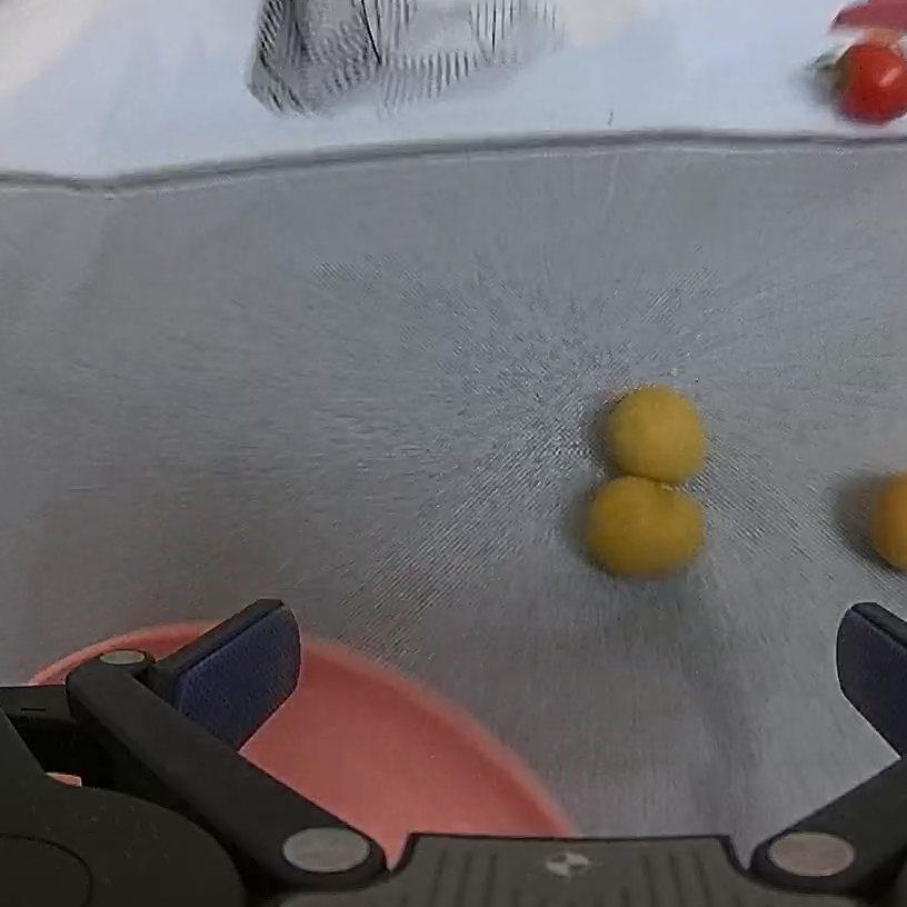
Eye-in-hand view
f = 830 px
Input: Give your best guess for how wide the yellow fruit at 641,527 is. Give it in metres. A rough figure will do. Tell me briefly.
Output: Somewhere near 0.03 metres.
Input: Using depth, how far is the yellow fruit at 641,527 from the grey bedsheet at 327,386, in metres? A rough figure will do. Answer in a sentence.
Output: It's about 0.10 metres.
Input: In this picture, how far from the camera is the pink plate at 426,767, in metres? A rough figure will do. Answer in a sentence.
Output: The pink plate at 426,767 sits about 0.18 metres away.
